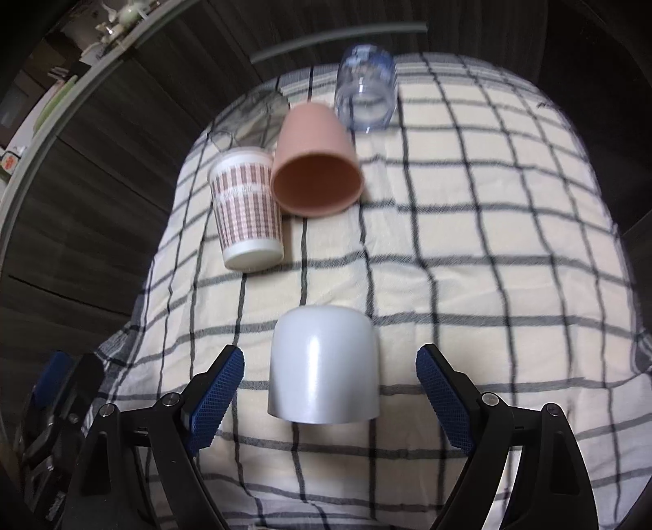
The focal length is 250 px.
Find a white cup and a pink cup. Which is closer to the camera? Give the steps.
White cup: pixel (323, 365), depth ≈ 12.2 cm
Pink cup: pixel (316, 162), depth ≈ 20.0 cm
Depths: 12.2 < 20.0
Closer: white cup
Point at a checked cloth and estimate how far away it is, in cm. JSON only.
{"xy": [468, 253], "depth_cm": 17.6}
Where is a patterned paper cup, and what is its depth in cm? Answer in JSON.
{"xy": [246, 212], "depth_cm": 18.1}
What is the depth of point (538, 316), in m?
0.144
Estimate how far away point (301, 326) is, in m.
0.132
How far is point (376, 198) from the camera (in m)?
0.212
